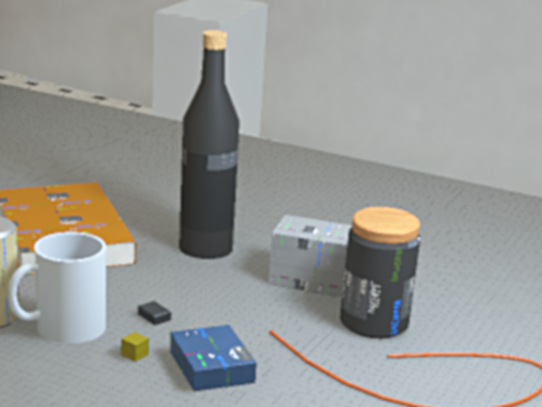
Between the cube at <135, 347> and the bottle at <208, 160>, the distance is 1.1ft.
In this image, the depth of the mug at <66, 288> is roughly 4.2ft.
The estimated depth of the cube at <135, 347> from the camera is 4.2ft.
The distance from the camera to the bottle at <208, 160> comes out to 4.9ft.
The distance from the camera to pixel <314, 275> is 4.8ft.
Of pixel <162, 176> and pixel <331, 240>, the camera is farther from pixel <162, 176>.
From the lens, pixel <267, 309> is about 4.7ft away.
